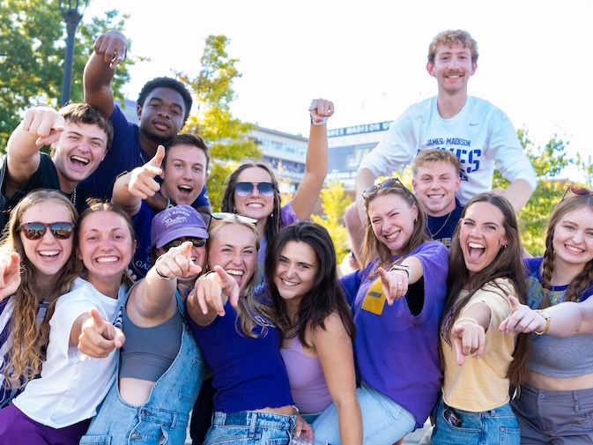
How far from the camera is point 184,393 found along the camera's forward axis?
309 centimetres

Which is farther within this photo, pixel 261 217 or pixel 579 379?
pixel 261 217

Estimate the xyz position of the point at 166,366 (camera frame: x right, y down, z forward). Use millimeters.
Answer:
(-652, 722, 3071)

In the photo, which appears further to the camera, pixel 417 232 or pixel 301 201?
pixel 301 201

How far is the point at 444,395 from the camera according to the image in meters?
3.17

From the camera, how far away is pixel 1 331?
313cm

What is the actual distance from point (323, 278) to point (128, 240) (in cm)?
107

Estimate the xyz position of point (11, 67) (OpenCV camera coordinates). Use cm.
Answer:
(-812, -442, 1770)

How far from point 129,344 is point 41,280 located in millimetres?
630

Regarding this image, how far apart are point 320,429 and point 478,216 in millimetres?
1437

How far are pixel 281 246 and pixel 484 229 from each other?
44.3 inches

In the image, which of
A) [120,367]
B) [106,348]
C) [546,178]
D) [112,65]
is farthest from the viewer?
[546,178]

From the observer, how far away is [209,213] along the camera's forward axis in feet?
13.6

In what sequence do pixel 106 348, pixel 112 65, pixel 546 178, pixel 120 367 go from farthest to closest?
pixel 546 178, pixel 112 65, pixel 120 367, pixel 106 348

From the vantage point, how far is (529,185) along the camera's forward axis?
413cm

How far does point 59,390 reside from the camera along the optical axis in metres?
3.00

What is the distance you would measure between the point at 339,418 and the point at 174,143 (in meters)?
2.18

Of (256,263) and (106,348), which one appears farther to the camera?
(256,263)

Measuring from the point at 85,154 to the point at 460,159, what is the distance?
258cm

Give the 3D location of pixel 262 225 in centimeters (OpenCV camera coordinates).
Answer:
(-23, 2, 402)

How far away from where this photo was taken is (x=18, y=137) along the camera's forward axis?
11.0 feet

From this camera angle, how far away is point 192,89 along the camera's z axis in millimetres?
16626

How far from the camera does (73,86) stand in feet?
56.6
